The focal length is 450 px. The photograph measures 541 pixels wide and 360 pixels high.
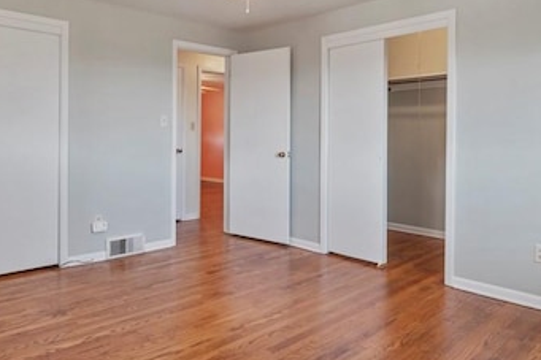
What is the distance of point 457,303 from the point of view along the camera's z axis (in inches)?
129

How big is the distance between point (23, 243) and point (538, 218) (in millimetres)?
3775

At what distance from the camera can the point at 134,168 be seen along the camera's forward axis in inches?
166

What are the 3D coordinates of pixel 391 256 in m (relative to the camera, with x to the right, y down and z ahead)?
(1.10, 0.69, 4.44)

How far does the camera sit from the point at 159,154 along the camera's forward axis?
441cm

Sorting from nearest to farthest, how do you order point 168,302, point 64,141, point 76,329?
point 76,329
point 168,302
point 64,141

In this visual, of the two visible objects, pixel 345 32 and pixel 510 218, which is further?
pixel 345 32

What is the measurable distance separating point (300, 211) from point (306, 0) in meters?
2.04

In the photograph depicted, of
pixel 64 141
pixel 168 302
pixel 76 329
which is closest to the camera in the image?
pixel 76 329

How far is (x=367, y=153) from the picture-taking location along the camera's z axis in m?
4.11

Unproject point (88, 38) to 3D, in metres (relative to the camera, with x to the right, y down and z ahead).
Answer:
(-1.61, -1.25, 3.76)

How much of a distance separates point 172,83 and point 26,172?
1632mm

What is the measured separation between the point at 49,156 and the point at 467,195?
3288 mm

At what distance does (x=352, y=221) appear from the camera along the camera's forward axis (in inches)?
168

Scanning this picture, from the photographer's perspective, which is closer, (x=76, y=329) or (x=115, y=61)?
(x=76, y=329)

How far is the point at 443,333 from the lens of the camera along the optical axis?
9.14ft

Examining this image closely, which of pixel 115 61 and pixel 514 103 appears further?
pixel 115 61

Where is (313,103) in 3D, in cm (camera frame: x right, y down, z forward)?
(41, -76, 449)

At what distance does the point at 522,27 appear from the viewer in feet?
10.5

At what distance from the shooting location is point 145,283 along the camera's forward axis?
11.3 feet

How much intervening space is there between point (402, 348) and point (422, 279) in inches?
50.9

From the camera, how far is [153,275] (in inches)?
144

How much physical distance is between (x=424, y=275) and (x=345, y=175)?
3.46ft
